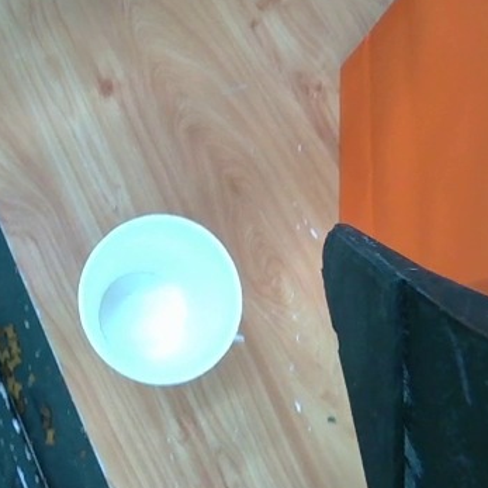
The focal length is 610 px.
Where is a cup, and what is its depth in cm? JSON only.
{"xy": [158, 286], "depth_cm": 42.9}
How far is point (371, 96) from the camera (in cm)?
44.4
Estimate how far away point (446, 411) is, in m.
0.081
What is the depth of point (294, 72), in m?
0.511
